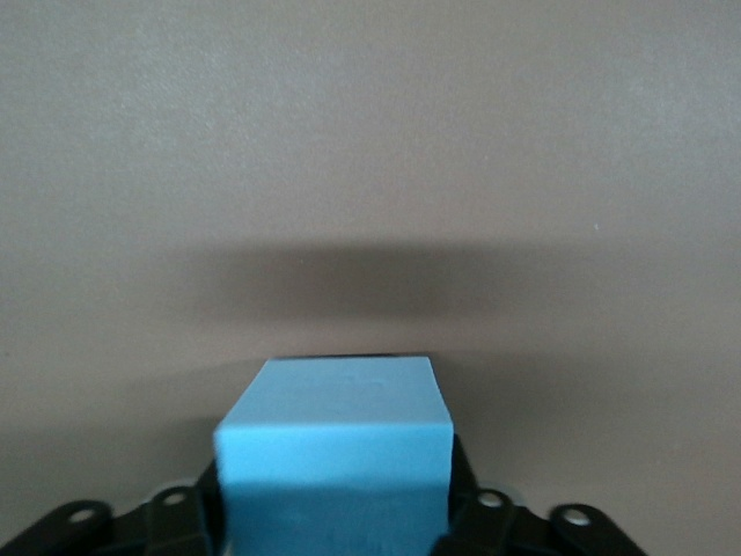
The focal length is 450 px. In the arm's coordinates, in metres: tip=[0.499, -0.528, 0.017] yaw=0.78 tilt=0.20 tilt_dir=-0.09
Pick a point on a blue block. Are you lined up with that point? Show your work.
Blue block: pixel (337, 445)
Going straight down, the gripper lands at: (345, 452)
Gap right in the image ≈ -0.004 m
Gap up in the image ≈ 0.030 m
Image right, in the arm's axes = (cos(yaw), sin(yaw)) = (cos(0.78), sin(0.78)) = (0.711, 0.703)
Image up, in the arm's axes = (-sin(yaw), cos(yaw)) = (-0.703, 0.711)
Move = gap right × image right + gap up × image up = -0.004 × (0.711, 0.703) + 0.030 × (-0.703, 0.711) = (-0.024, 0.019) m
Goal = tip + move = (0.499, -0.528) + (-0.024, 0.019) = (0.475, -0.509) m
Distance to move = √((-0.024)² + 0.019²) = 0.031 m
Lined up (within 0.02 m)? 0.031 ≥ 0.02, so no
